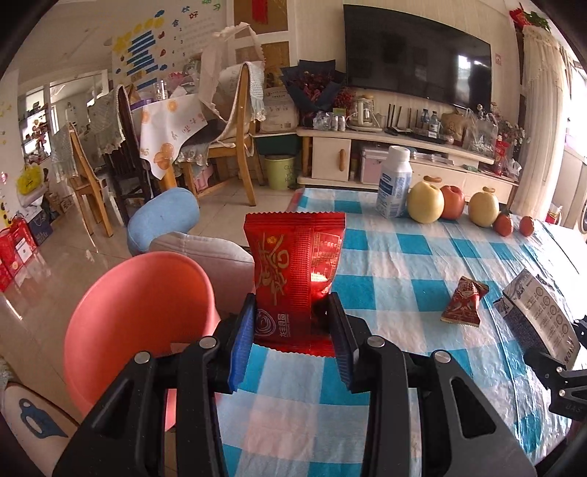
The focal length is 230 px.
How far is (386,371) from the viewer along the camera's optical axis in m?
0.060

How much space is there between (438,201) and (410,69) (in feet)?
4.788

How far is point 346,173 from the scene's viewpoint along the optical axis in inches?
55.16

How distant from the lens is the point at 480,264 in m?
0.290

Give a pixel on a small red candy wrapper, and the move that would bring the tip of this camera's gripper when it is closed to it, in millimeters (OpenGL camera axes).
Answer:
(464, 302), offset (206, -38, -81)

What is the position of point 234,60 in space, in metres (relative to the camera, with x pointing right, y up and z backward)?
(-0.459, 1.391, -1.262)

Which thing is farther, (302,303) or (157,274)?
(157,274)

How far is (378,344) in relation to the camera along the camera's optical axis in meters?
0.073

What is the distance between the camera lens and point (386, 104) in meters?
1.320

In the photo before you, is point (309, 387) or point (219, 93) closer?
point (309, 387)

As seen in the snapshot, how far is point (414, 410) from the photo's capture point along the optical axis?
139 millimetres

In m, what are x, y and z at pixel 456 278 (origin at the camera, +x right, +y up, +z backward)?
(0.241, -0.053, -0.273)

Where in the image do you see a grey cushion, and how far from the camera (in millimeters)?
(217, 252), 327 millimeters

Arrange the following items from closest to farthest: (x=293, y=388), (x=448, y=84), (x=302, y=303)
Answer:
(x=302, y=303) → (x=293, y=388) → (x=448, y=84)

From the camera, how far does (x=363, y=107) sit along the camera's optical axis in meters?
1.189

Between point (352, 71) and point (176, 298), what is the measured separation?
1.647 m

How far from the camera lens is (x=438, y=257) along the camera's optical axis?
31.3cm

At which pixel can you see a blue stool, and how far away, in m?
(163, 218), 0.493 m

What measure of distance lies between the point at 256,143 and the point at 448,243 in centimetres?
142.9

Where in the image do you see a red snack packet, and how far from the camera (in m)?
(293,264), 0.105 m

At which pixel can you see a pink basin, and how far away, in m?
(146, 293), 0.265 m

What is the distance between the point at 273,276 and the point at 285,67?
5.318 feet
